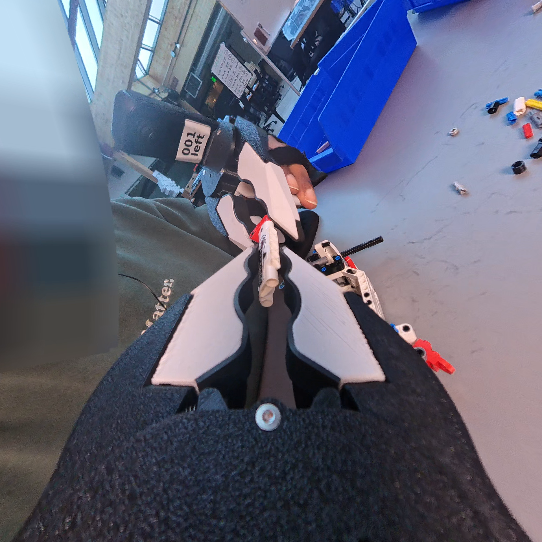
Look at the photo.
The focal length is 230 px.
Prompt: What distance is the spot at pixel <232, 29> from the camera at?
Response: Its depth is about 179.2 in.

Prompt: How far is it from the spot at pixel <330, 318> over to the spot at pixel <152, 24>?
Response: Just about 279.9 in.

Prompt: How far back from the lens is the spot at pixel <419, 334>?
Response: Maybe 7.6 in.

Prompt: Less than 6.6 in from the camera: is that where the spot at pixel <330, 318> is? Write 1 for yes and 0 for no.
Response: 1

